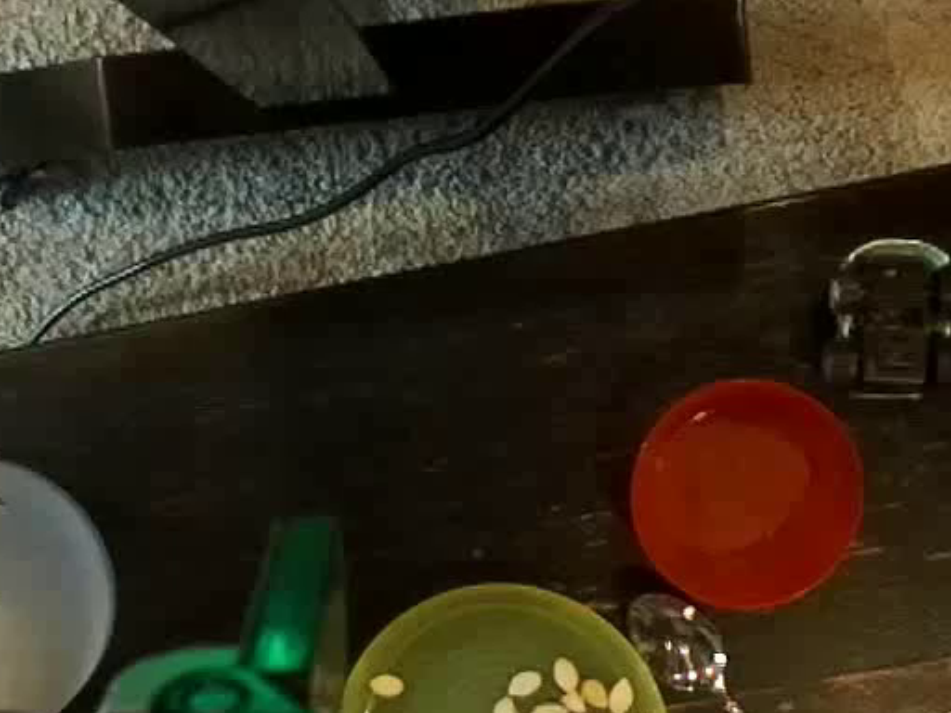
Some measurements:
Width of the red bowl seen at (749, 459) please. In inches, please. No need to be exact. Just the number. 5
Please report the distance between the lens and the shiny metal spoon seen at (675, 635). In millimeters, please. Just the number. 754
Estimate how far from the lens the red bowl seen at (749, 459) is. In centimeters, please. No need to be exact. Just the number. 74
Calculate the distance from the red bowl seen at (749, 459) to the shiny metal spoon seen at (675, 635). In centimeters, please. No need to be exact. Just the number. 11
